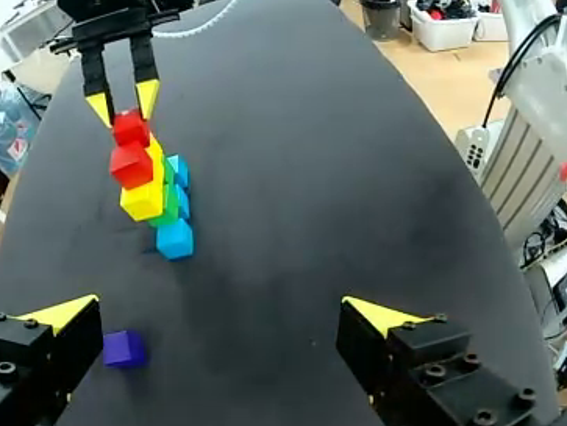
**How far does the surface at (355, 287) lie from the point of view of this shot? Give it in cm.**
30.1 centimetres

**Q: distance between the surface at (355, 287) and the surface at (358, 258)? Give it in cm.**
3.1 centimetres

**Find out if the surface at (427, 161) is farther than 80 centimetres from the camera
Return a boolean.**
false

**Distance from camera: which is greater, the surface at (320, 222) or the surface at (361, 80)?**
the surface at (361, 80)

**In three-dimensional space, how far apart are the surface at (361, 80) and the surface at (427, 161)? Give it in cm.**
17.2 centimetres

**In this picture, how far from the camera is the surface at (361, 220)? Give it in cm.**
33.7 centimetres

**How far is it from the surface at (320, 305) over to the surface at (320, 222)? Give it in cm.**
8.8 centimetres

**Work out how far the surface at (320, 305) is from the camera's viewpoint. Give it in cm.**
29.7 centimetres

